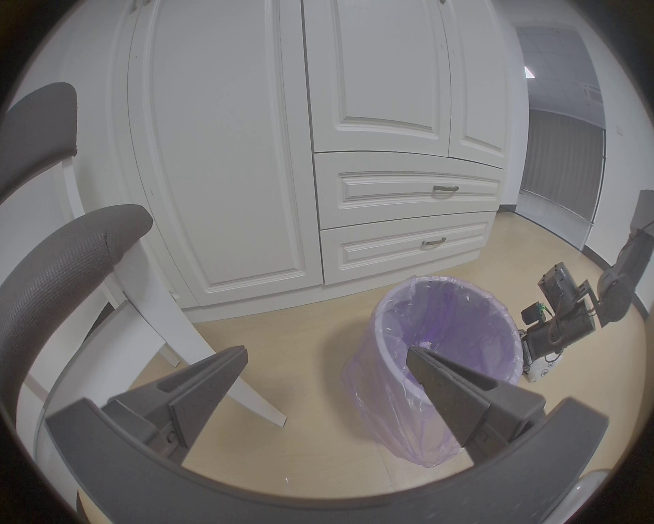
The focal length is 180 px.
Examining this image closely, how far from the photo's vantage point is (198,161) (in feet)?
0.941

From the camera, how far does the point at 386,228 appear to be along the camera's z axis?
0.489m

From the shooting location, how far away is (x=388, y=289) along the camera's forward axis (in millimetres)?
625

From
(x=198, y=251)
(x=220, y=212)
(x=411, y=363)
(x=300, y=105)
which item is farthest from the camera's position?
(x=198, y=251)

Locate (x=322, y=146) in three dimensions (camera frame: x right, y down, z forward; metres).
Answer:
(-0.008, -0.249, 0.338)

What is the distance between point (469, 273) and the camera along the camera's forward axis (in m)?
0.654

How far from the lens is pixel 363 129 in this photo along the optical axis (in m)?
0.333

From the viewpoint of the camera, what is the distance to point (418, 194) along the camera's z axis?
17.85 inches

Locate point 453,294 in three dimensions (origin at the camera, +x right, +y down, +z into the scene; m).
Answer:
(0.238, 0.060, 0.286)

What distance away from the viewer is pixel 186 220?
342 millimetres

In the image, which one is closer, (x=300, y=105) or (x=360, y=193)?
(x=300, y=105)

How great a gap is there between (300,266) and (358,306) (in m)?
0.237

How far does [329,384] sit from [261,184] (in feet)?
1.573

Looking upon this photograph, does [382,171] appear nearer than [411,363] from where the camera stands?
No

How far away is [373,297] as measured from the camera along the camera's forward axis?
59.7 centimetres

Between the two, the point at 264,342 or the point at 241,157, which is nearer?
the point at 241,157

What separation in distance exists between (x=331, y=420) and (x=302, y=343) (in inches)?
8.48

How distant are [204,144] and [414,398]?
0.527m

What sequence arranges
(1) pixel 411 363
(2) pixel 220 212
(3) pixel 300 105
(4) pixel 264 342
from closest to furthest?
(1) pixel 411 363, (3) pixel 300 105, (2) pixel 220 212, (4) pixel 264 342

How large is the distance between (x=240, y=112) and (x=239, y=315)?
22.35 inches

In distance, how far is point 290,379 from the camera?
38.0 cm

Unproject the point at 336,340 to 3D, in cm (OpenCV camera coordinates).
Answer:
(2.6, 21.7, 46.9)

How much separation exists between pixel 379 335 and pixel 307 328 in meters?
0.336
